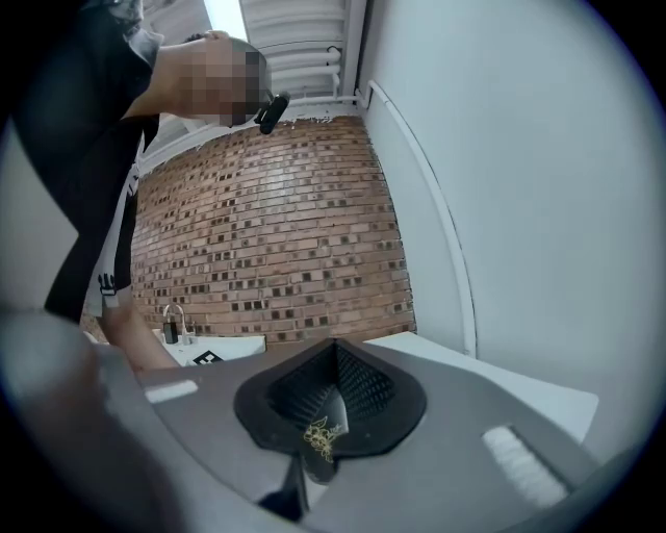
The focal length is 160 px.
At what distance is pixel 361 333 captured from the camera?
0.792 metres

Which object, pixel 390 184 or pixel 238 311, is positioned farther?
pixel 390 184

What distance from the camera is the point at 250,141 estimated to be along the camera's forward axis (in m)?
0.995

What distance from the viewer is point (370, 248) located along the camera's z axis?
875mm

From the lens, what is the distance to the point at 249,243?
2.780 feet

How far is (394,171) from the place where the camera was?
0.817m

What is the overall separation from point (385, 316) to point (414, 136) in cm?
90.6

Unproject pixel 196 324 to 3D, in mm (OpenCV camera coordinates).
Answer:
(-861, 378, 744)

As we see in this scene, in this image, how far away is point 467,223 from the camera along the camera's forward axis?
41.5cm

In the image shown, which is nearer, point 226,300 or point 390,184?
point 226,300

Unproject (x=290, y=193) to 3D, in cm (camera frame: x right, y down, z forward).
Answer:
(-28.3, -43.4, 91.4)

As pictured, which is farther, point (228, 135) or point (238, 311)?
point (228, 135)

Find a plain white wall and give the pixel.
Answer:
(541,207)

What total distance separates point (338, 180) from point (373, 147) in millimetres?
438

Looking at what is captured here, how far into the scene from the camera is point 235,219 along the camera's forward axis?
0.870 metres

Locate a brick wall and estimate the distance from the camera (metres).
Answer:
(271,230), 0.866 metres

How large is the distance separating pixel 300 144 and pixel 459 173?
42.34 inches

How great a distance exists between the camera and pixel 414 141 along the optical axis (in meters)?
0.559

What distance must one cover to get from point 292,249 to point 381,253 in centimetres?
49.6
